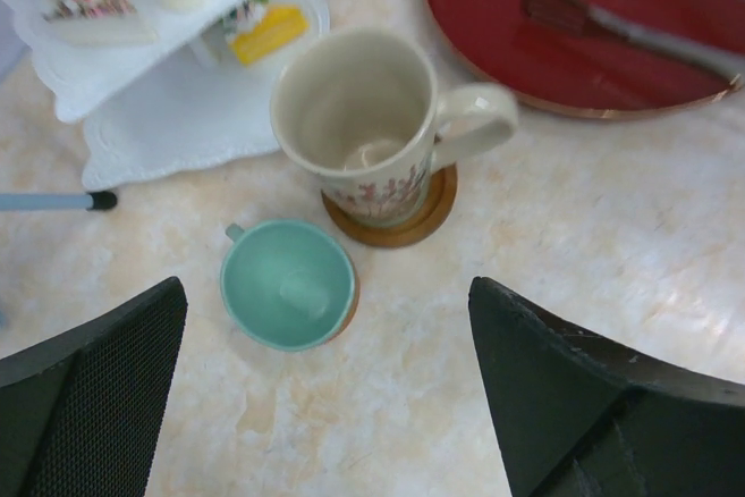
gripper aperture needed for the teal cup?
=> roughly 4 inches
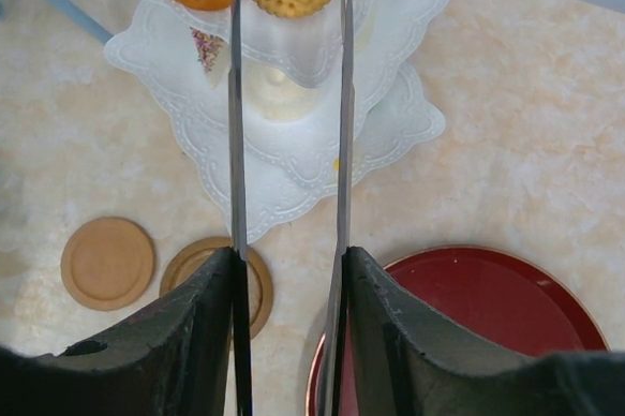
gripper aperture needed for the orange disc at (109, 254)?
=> roughly 4 inches
